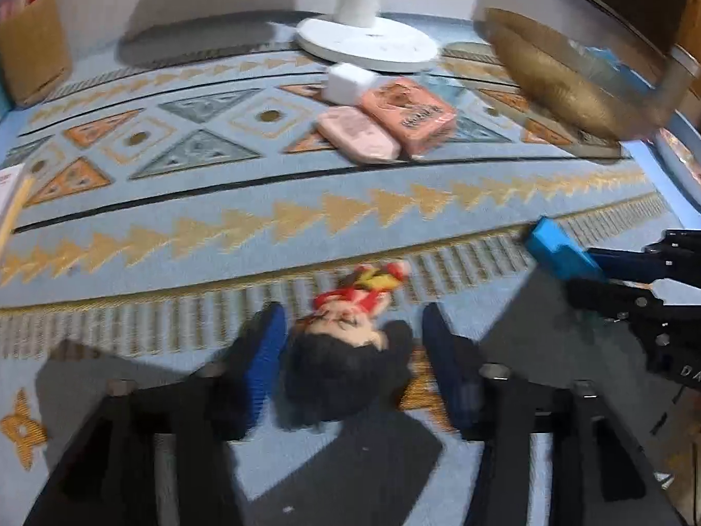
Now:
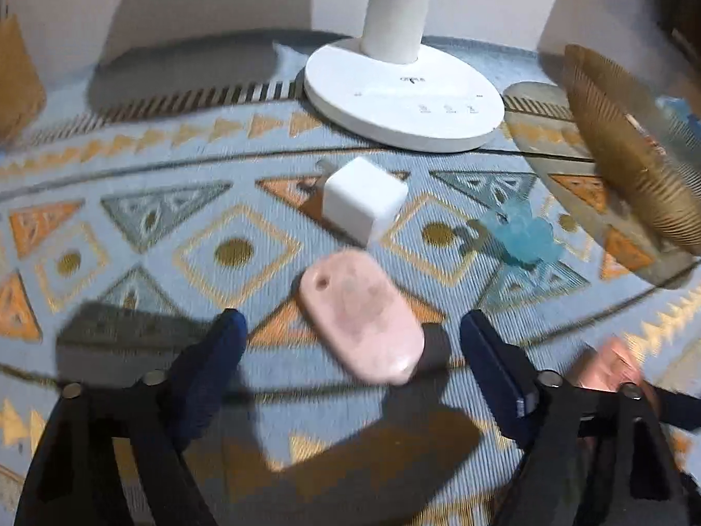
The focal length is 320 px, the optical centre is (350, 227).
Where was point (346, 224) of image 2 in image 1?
[341, 98]
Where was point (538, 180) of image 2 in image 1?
[469, 91]
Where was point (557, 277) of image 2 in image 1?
[485, 134]
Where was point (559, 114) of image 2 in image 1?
[487, 60]
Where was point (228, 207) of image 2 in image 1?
[261, 98]
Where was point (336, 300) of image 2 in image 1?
[342, 123]
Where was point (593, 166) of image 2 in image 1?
[516, 89]
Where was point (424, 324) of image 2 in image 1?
[397, 140]
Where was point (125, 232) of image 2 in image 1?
[185, 116]
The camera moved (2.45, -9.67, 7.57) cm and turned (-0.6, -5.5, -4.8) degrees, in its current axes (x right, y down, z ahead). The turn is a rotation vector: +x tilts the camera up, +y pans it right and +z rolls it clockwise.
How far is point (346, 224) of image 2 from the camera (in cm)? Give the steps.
Match in image 1: (341, 98)
Lens distortion: too large to triangulate
Depth by eye ≈ 14.5 cm
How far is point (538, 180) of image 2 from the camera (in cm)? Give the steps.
Match in image 1: (469, 91)
Lens distortion: too large to triangulate
Depth by eye ≈ 19.6 cm
